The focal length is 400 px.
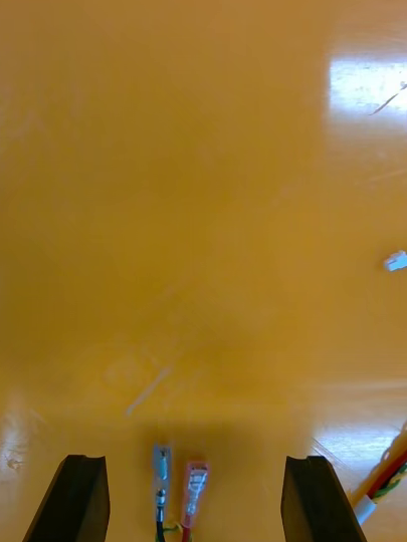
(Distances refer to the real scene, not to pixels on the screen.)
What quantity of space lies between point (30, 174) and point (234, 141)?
0.05 m

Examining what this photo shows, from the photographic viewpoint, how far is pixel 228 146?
10.4cm

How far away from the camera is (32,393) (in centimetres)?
12.0

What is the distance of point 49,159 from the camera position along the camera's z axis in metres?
0.10

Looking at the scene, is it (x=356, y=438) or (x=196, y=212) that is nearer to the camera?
(x=196, y=212)

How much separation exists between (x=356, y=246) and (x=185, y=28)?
7.2cm

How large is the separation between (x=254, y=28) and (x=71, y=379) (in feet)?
0.36

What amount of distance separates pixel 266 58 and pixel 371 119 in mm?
31

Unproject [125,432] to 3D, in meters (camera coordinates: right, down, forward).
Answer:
(-0.025, 0.051, 0.124)

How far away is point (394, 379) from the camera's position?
0.403ft

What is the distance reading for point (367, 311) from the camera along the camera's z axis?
117 millimetres

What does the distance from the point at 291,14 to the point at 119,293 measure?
0.08m

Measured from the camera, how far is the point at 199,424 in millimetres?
124

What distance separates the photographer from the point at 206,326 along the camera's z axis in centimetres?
11.6

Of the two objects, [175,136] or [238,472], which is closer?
[175,136]

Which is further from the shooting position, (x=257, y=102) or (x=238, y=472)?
(x=238, y=472)

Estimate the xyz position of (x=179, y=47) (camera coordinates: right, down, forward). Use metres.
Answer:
(-0.006, -0.055, 0.097)

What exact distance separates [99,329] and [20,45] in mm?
76

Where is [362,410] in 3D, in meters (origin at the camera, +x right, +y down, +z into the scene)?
(0.050, 0.044, 0.125)

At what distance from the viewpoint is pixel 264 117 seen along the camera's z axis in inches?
4.03

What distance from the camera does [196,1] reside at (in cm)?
9.5
